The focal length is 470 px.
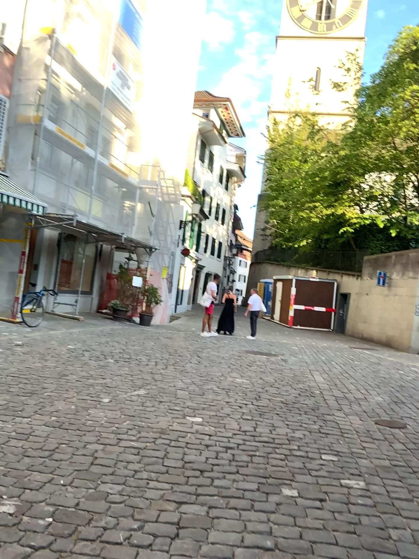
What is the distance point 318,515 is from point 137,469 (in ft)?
3.75

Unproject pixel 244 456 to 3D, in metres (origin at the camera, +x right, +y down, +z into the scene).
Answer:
(0.26, 1.33, 3.37)

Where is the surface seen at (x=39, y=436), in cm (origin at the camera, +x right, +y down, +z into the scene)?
(-126, 121, 345)

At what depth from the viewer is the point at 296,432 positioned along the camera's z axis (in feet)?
13.6

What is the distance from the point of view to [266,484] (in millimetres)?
2875

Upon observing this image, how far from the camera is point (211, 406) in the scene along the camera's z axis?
4.74 metres

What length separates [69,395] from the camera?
444 cm

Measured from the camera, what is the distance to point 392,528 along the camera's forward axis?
2508mm

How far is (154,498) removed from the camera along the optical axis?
260 cm

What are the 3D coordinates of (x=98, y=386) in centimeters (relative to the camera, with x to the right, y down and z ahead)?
(-114, 117, 480)

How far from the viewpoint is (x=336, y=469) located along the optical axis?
10.7 ft

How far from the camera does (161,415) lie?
421 cm

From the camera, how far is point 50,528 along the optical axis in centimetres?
222

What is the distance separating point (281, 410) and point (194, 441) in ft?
5.24
